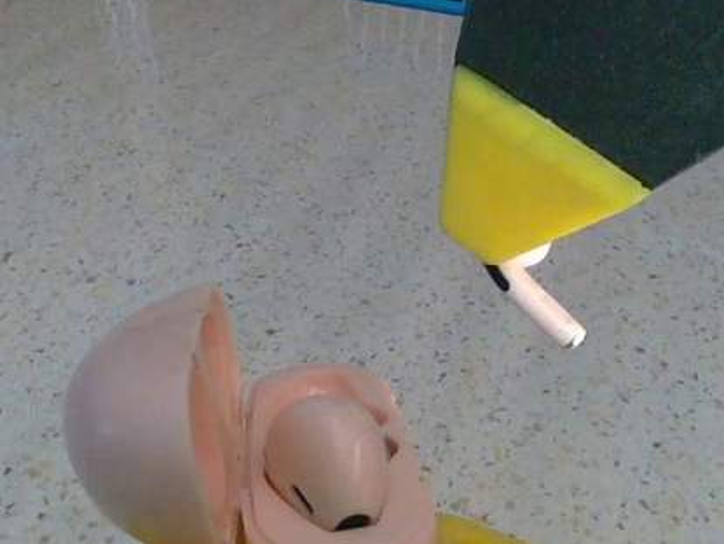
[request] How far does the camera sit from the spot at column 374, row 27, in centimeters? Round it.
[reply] The camera is 53 cm from the spot at column 374, row 27.
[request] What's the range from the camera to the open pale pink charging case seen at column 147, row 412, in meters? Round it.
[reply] Looks like 0.06 m.
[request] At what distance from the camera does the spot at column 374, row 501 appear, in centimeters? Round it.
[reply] The depth is 7 cm.
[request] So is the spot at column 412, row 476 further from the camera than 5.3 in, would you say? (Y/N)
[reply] N
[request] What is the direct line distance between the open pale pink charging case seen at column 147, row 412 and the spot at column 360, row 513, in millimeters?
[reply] It comes to 22 mm.
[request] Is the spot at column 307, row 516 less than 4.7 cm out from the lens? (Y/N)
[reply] N
